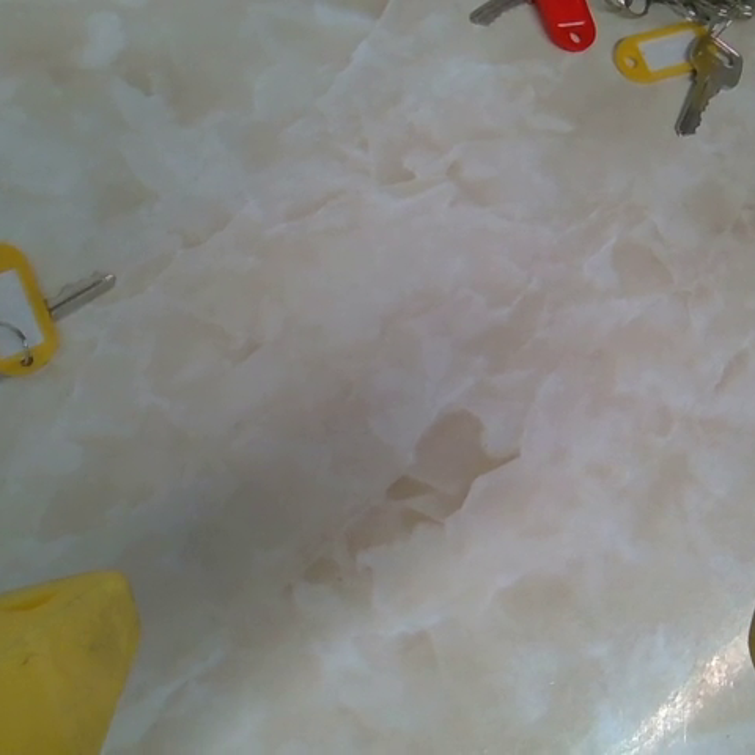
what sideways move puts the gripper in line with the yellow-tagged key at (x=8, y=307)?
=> About 14.1 centimeters left.
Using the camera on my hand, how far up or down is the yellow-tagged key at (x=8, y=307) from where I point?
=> Target offset 0.7 centimeters up.
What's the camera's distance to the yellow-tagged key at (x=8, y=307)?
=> Maybe 19.8 centimeters.
